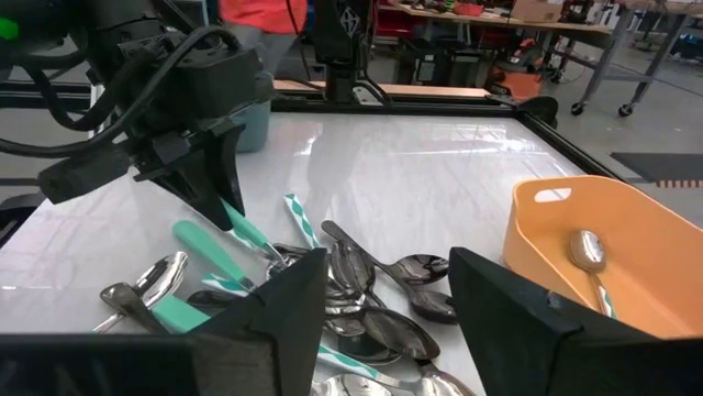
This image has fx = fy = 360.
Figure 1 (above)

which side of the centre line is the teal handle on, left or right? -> left
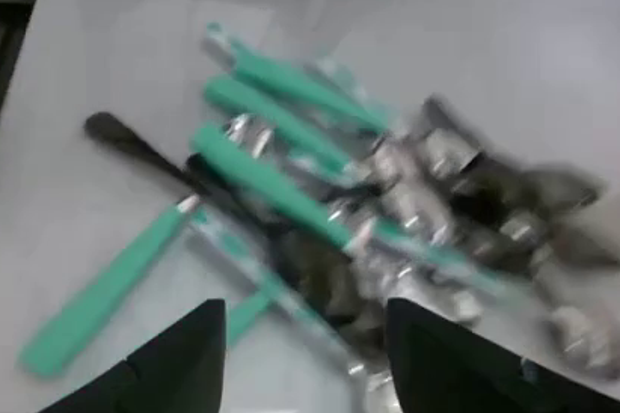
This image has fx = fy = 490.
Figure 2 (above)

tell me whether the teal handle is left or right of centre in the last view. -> left
